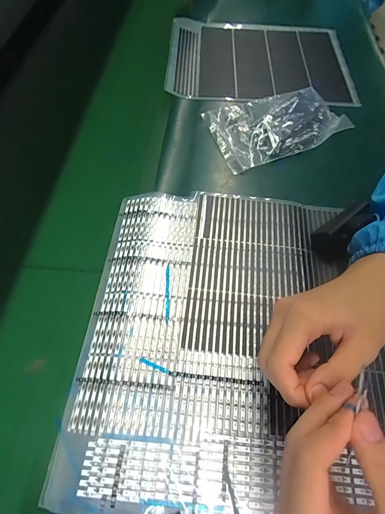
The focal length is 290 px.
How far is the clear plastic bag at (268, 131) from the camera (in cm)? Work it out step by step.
Edges: (223, 158), (346, 115)
Physical size ≈ 18.8 cm
Apparent size = √((346 − 223)² + (158 − 115)²) = 130 px
Depth = focal length × physical size / apparent size = 290 × 18.8 / 130 = 41.9 cm
